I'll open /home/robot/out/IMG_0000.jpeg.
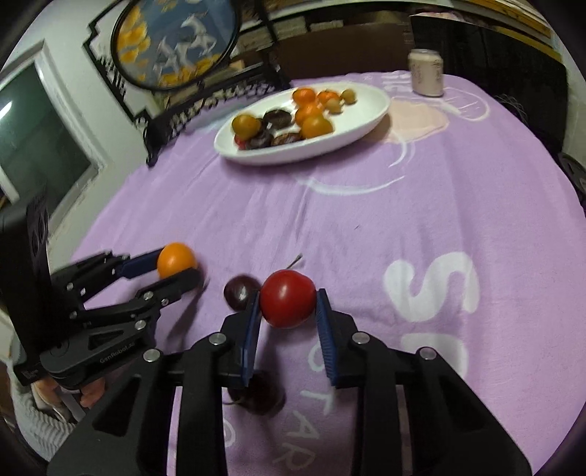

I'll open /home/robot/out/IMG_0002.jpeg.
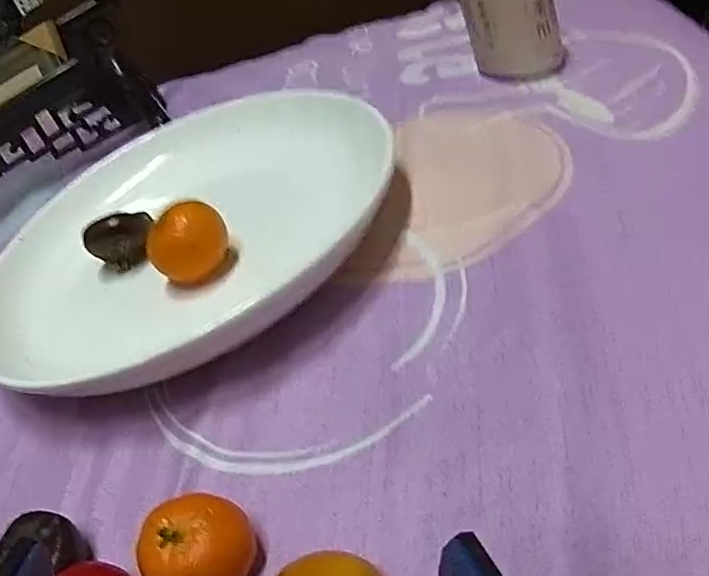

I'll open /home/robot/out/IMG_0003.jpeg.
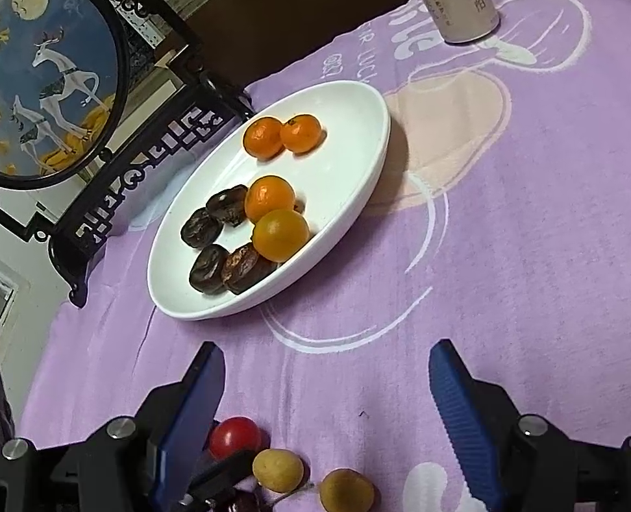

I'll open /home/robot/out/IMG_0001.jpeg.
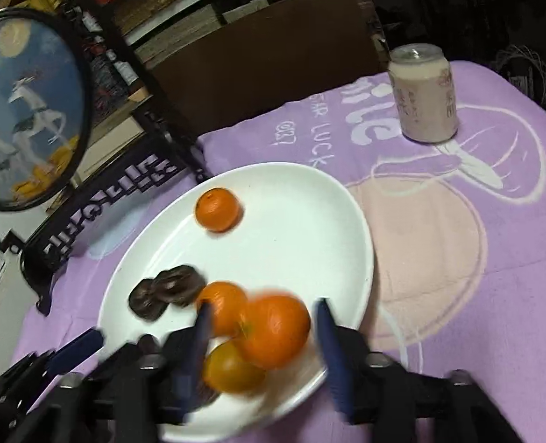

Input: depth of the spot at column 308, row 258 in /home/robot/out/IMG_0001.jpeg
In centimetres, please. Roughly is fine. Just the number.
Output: 22
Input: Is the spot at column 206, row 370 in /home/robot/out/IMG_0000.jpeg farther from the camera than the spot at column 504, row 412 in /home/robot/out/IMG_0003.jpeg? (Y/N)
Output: N.
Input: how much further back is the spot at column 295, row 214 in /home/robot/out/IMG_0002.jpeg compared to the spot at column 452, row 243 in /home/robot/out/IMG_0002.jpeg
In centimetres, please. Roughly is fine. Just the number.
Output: 5
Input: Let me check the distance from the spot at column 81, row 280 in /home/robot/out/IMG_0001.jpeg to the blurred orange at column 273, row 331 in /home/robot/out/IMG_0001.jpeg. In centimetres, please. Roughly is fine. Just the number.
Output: 40
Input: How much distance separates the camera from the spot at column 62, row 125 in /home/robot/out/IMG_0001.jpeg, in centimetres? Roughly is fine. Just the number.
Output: 30
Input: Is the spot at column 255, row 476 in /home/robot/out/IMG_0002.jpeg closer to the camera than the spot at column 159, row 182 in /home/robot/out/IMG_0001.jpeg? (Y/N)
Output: Y.
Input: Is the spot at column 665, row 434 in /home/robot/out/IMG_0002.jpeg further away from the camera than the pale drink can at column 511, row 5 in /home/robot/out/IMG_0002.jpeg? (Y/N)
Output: N.
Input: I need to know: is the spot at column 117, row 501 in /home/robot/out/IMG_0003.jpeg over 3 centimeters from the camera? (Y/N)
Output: Y.
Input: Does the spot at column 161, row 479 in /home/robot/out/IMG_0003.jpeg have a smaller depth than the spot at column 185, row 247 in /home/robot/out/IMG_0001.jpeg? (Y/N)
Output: Y.
